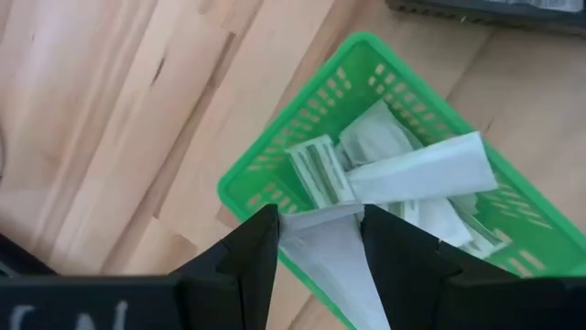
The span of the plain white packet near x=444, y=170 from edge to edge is 1.0 in.
